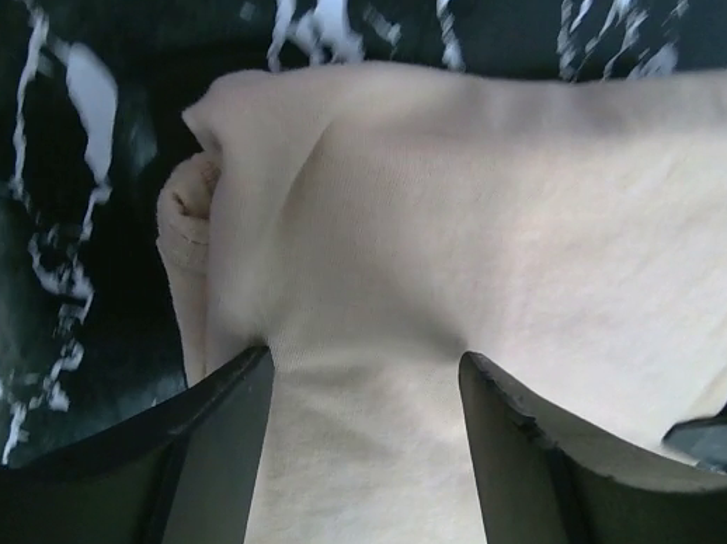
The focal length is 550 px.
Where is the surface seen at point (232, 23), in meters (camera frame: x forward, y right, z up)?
(0.124, -0.029, 0.056)

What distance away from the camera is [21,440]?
134 millimetres

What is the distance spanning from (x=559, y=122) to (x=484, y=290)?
0.172 feet

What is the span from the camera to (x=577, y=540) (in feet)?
0.215

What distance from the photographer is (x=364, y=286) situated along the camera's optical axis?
0.146m

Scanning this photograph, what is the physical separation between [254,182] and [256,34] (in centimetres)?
3.4

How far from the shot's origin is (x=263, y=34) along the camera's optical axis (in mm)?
128

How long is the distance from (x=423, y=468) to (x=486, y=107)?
113mm

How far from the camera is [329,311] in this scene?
146mm

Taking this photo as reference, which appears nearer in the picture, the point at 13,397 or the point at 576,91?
the point at 13,397

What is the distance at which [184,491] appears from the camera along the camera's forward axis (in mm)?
84

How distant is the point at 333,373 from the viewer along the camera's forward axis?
5.98 inches

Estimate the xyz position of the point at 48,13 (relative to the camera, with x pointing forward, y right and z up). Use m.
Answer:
(0.108, -0.061, 0.050)

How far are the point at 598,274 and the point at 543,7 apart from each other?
0.085m

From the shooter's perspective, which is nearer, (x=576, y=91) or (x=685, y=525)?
(x=685, y=525)

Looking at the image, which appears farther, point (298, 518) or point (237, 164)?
point (298, 518)

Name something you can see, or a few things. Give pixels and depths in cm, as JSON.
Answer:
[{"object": "tan cloth", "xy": [510, 220], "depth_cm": 15.8}]

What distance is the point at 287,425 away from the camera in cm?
15.3
